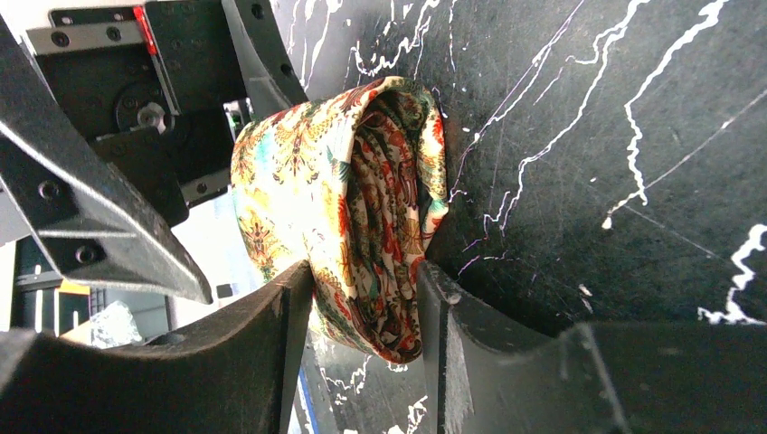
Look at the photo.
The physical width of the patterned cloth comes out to 3 inches.
